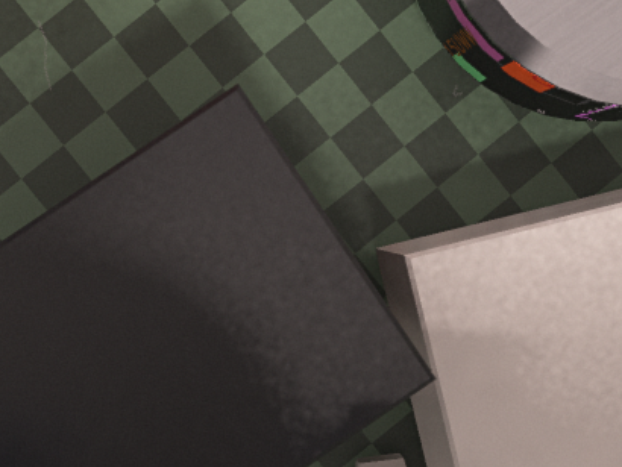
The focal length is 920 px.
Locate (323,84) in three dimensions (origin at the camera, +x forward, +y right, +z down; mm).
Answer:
(202, 3, -33)

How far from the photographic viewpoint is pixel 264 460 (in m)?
0.139

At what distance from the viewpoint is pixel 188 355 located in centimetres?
13.8

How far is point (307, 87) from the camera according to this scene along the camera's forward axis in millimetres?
201

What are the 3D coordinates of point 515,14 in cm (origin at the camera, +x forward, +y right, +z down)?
(16.9, 3.7, -4.0)

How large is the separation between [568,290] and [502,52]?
46 mm

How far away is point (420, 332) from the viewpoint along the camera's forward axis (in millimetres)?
172

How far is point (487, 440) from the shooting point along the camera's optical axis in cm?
17.1

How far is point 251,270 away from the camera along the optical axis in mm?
138

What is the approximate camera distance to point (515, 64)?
0.176 meters

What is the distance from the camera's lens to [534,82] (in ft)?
0.588
